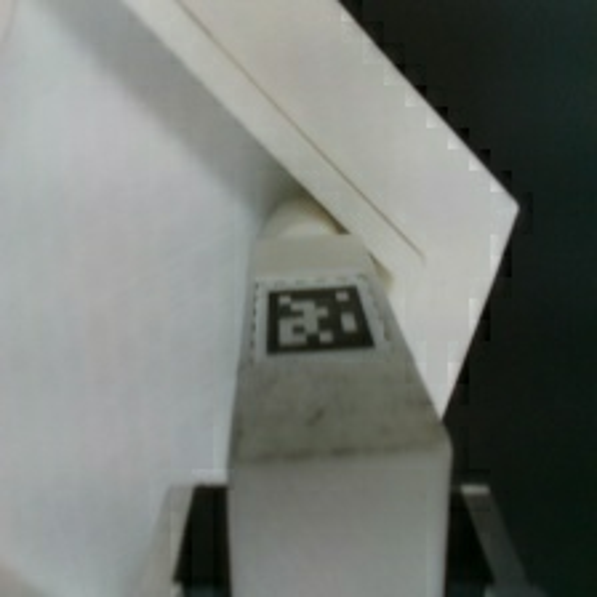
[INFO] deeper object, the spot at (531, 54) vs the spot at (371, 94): The spot at (531, 54).
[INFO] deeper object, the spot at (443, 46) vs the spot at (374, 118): The spot at (443, 46).
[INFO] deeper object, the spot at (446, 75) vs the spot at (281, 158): The spot at (446, 75).
